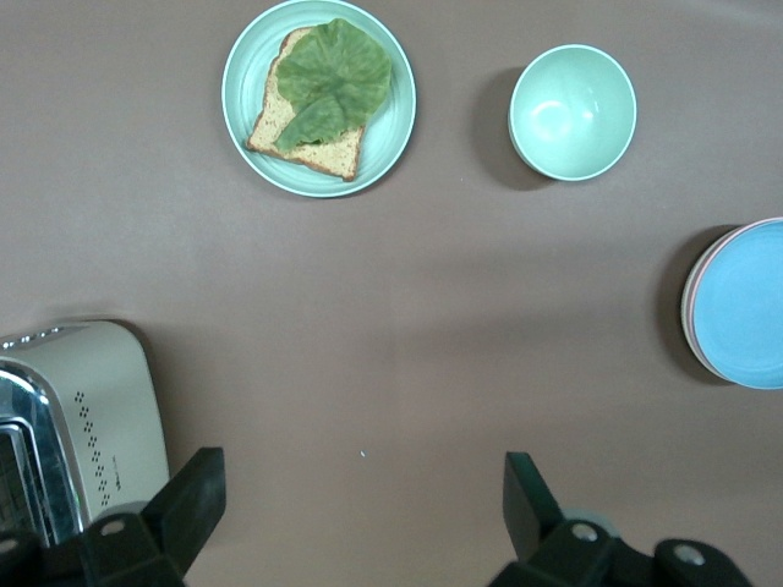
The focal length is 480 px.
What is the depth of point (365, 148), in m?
0.51
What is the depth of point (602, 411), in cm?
58.3
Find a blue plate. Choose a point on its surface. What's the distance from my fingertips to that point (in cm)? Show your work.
Where the fingertips would meet: at (365, 478), depth ≈ 16.4 cm
Blue plate: at (746, 306), depth ≈ 57.2 cm
Forward = object depth − fingertip depth = 57.2 − 16.4 = 40.8 cm
Right of the fingertips ≈ 43.8 cm
Down from the fingertips ≈ -5.3 cm
Total distance = √(forward² + right² + down²) = √(40.8² + 43.8² + (-5.3)²) = 60.1 cm
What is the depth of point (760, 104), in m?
0.55
